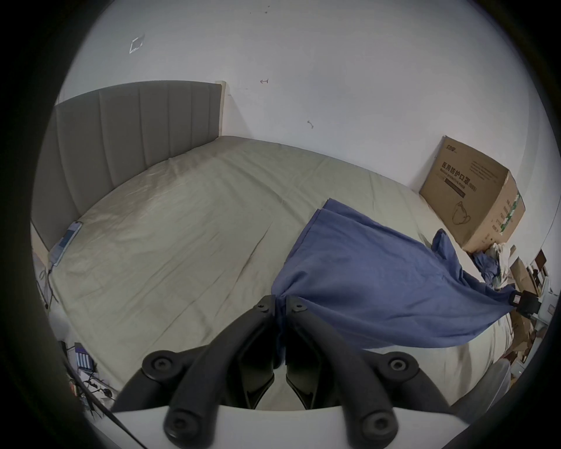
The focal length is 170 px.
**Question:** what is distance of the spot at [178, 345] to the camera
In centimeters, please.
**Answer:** Estimated at 15.0 centimeters.

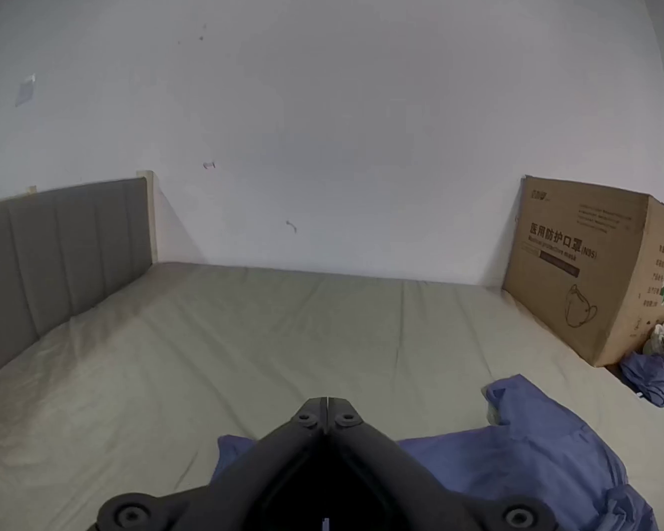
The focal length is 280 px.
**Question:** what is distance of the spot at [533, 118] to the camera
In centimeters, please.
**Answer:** Estimated at 89.5 centimeters.

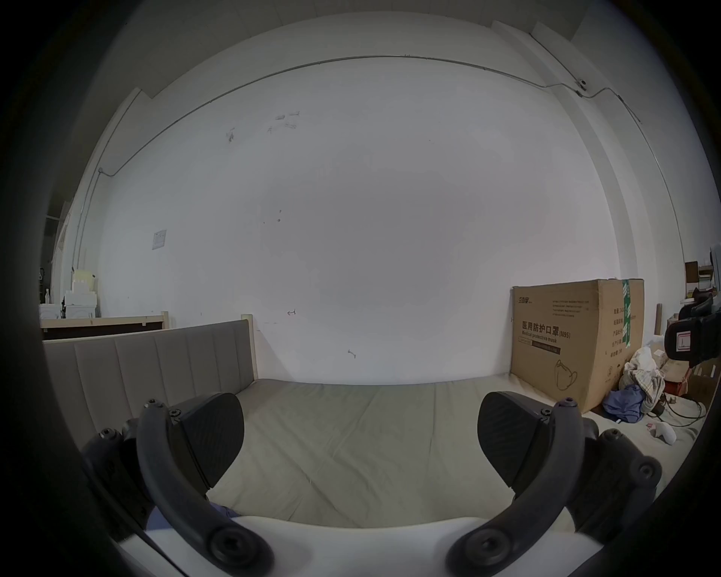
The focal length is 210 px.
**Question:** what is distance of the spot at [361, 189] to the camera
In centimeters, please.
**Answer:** Estimated at 113.5 centimeters.

